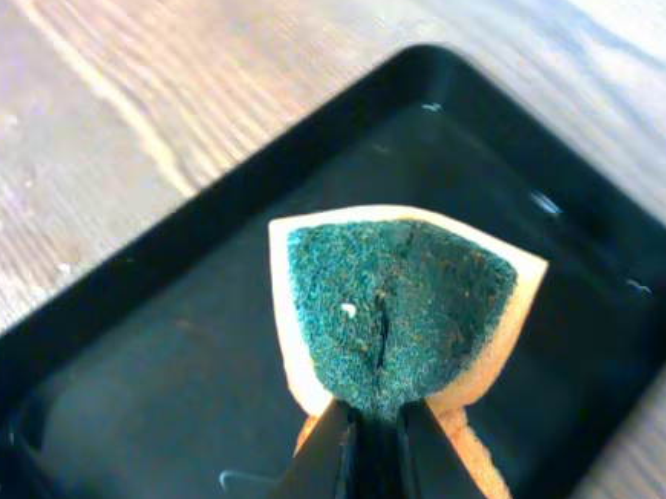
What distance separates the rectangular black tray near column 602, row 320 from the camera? Roughly 23.2 cm.
